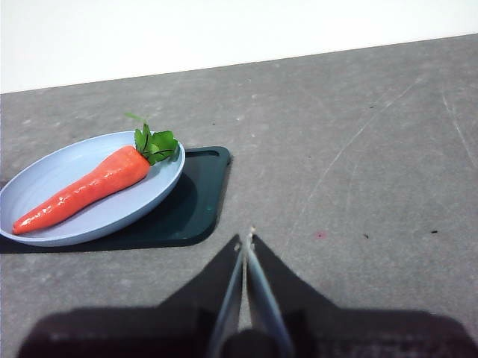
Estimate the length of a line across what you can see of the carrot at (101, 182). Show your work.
Physical span ≈ 16.0 cm
Endpoints: (40, 228), (170, 131)
Span in the image = √((170 − 40)² + (228 − 131)²) = 162 px
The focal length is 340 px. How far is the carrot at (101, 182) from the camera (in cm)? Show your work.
Distance = focal length × physical span ÷ span in the image = 340 × 16.0 ÷ 162 = 33.6 cm
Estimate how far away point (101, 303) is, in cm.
25.9
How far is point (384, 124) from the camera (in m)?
0.414
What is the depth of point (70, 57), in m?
0.730
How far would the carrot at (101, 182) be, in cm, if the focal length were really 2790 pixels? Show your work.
Distance = focal length × physical span ÷ span in the image = 2790 × 16.0 ÷ 162 = 275.6 cm
